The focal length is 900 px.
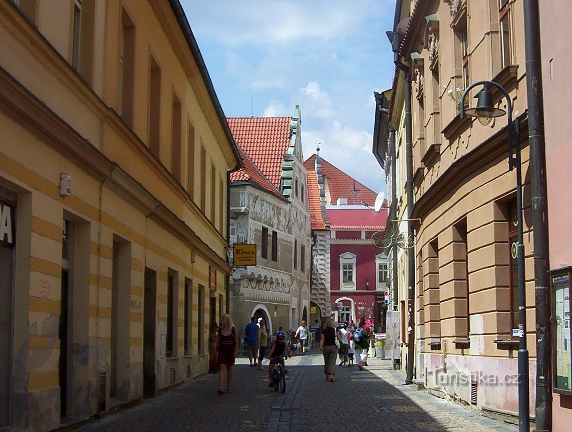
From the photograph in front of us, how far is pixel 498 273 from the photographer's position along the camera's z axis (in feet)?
45.3

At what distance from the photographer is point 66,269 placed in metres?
12.4

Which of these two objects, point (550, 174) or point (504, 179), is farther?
point (504, 179)

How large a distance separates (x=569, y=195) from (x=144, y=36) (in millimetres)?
9365

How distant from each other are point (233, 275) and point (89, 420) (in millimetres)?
29931

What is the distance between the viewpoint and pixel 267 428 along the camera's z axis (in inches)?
501

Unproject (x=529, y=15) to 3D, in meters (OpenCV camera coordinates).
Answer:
(3.16, -2.61, 11.62)

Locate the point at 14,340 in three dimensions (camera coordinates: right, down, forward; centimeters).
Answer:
(-302, 139, 998)

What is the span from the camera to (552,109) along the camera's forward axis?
36.4ft

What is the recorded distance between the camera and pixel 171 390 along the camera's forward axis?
19.7 meters

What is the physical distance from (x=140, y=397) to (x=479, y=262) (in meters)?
6.65

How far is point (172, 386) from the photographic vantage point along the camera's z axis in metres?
20.2

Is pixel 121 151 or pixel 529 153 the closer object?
pixel 529 153

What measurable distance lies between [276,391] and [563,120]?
10741mm

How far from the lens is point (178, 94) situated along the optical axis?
21.1 meters

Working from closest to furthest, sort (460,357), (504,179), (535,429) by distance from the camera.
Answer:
(535,429) < (504,179) < (460,357)

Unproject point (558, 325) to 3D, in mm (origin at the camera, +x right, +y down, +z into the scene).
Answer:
(3238, 1305, 10633)

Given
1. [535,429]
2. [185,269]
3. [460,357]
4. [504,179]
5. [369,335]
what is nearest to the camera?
[535,429]

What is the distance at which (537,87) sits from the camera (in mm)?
11438

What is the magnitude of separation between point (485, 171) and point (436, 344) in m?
5.43

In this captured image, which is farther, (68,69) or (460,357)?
(460,357)

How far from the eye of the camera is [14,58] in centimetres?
955

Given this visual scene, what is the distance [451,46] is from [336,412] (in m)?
7.17
